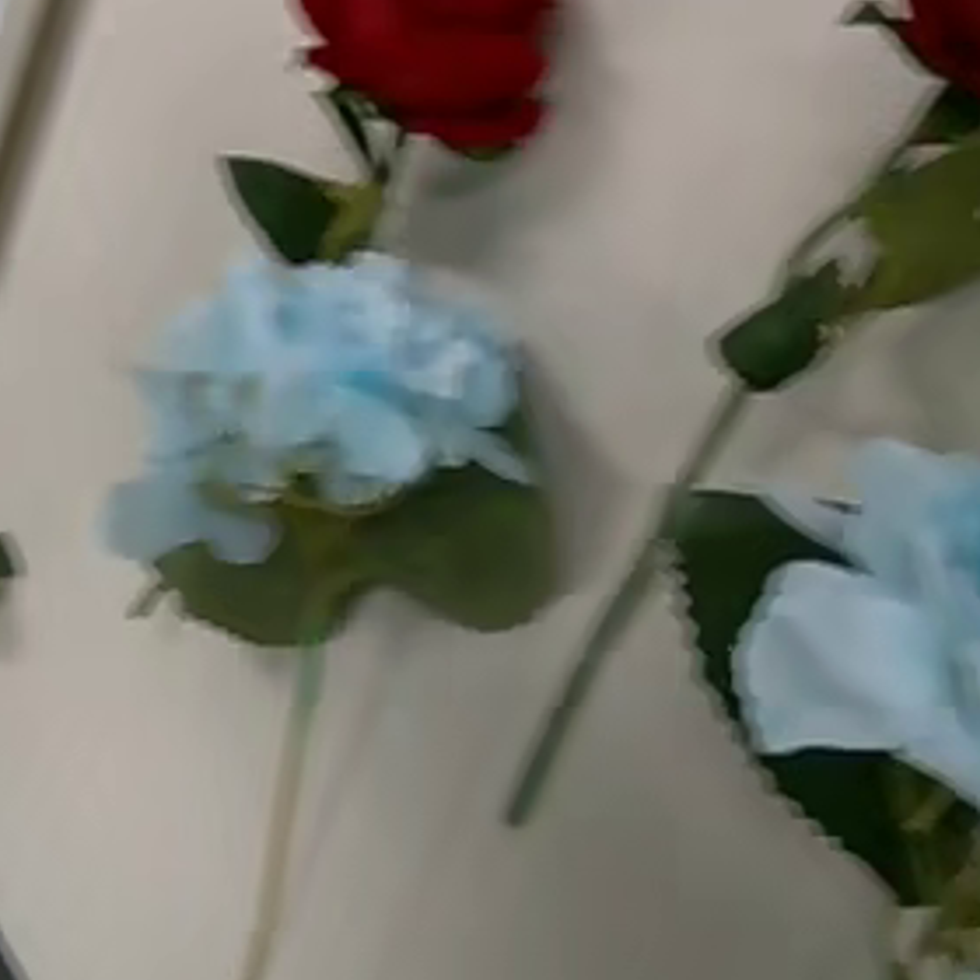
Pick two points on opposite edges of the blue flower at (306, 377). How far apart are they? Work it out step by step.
Actual size ≈ 7.4 cm
Opposite edges: (296, 270), (318, 500)
Size in pixels = √((318 - 296)² + (500 - 270)²) = 231 px
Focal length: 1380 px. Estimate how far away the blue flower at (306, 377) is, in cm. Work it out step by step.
Distance from the camera = focal length · actual size / size in pixels = 1380 · 7.4 / 231 = 44.2 cm
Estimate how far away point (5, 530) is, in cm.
71.8
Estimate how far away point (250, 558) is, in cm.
50.6
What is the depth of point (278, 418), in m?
0.420
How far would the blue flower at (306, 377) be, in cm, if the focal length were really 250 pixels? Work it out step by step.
Distance from the camera = focal length · actual size / size in pixels = 250 · 7.4 / 231 = 8.0 cm
